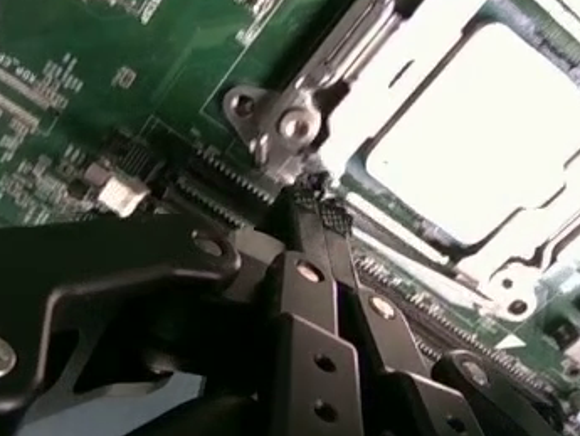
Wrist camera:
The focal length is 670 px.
The distance of the cpu located at (483,130) from pixel (545,140) is about 15 mm.
In the real scene, pixel (567,246) and pixel (350,214) are separated by 58 mm, point to point.
Seen from the camera, the cpu located at (483,130) lies at a depth of 155 mm.
From where the picture was taken, pixel (567,246) is about 172 mm away.
Straight-line distance, pixel (442,302) to pixel (46,238): 121 mm.
The distance from the camera to pixel (387,31) comes out to 145 mm.
The Euclidean distance from pixel (387,31) to pixel (236,37) measures 33 mm.
Of pixel (46,238) and pixel (236,37), the more remote from the camera is pixel (236,37).
